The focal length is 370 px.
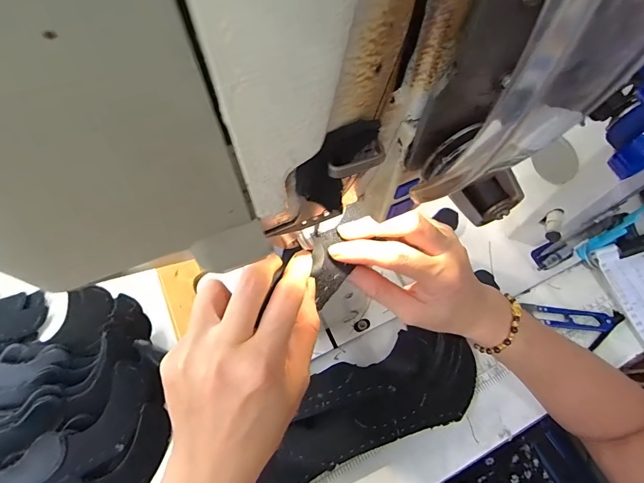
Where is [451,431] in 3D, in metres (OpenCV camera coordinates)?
(0.130, 0.191, 0.363)

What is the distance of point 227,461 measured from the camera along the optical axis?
19.5 cm

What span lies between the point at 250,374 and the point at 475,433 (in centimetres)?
28.8

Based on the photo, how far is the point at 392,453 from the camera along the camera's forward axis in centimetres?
35.5

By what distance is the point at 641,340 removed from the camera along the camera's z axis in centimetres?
39.4

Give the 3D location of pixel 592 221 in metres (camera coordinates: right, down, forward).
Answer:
(0.365, -0.026, 0.474)

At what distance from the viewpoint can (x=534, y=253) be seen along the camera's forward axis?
46.1 cm

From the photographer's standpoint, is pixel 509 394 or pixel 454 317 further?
pixel 509 394

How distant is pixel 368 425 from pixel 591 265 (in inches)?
13.59

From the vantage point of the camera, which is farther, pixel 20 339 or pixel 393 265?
pixel 20 339

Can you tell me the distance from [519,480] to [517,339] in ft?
1.133

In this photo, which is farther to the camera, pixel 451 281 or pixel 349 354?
pixel 349 354

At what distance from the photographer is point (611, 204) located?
0.468 m

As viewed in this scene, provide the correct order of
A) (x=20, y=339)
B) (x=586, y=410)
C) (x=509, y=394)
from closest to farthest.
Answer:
1. (x=586, y=410)
2. (x=509, y=394)
3. (x=20, y=339)

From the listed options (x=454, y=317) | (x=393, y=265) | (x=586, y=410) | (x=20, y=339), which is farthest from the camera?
(x=20, y=339)

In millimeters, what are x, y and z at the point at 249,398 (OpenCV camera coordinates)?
(-35, 77, 186)

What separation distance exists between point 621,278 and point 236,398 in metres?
0.473

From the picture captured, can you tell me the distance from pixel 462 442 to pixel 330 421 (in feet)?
0.451

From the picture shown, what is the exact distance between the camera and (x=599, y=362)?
1.066 ft

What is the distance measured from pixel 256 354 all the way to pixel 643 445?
0.358m

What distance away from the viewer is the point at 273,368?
0.616ft

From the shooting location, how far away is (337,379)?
1.189 feet

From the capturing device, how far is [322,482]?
13.60 inches
